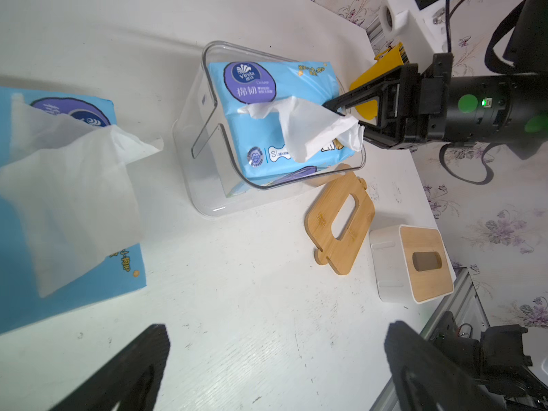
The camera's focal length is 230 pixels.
Measure the sideways offset of the blue pack seen at column 247, row 82 from the jaws. Just about 0.024 m left.
what sideways move puts the gripper in line with the tissue seen at column 311, row 126? Looks like 0.026 m right.
Approach-axis distance from fingertips to the tissue seen at column 311, row 126, please. Roughly 0.125 m.
How far does the blue pack seen at column 247, row 82 lie from the point of view of this shot? Its depth is about 0.181 m.
How far should the fingers shift up or down, in the wrist frame, to be in line with the tissue seen at column 311, row 126? Go 0.056 m up.
